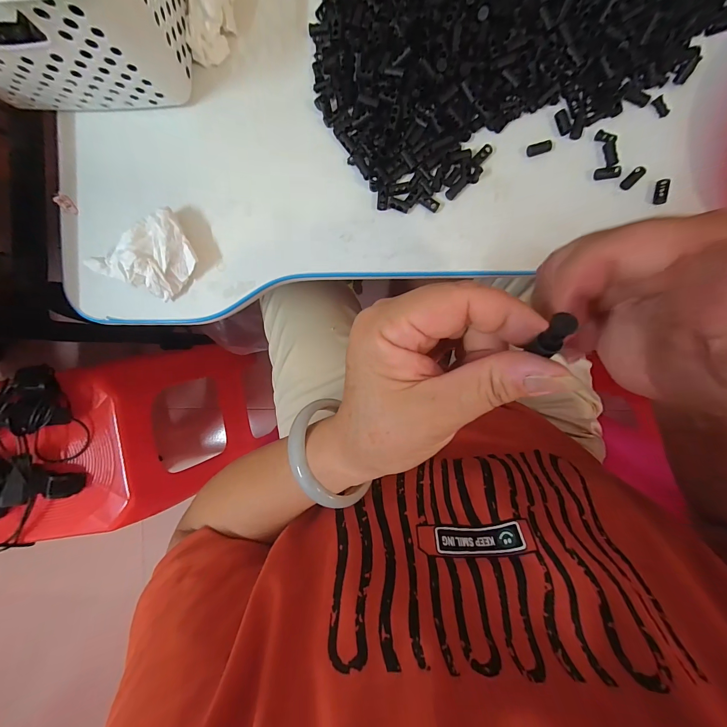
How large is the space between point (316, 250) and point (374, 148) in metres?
0.10

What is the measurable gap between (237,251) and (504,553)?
0.32 m

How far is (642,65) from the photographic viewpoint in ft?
0.87

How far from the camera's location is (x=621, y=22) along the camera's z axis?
26.3 centimetres

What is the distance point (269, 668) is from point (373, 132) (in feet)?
1.23

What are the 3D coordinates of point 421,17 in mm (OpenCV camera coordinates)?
(47, -283, 264)

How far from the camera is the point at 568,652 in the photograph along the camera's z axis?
0.547 feet

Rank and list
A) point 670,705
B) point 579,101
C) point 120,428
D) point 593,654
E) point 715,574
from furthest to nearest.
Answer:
point 120,428
point 579,101
point 715,574
point 593,654
point 670,705

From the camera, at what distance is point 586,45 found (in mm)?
263

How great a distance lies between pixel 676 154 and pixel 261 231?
1.191 feet

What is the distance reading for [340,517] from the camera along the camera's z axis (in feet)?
0.78

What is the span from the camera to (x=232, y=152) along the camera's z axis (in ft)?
0.98

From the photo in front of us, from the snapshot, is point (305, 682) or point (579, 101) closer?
point (305, 682)

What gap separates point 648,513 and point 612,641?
109 millimetres

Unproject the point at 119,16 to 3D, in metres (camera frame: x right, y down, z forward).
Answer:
(-0.163, -0.232, 0.216)

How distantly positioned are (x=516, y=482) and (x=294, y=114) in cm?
36.4

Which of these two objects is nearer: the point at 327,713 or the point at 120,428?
the point at 327,713

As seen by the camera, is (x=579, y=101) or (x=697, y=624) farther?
(x=579, y=101)

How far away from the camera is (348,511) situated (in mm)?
236

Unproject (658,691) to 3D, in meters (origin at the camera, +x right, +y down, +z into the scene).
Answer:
(0.130, 0.144, 0.142)

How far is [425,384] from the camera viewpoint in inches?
5.23

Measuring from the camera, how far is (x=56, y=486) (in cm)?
49.3

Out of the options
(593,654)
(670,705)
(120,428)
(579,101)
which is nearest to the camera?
(670,705)
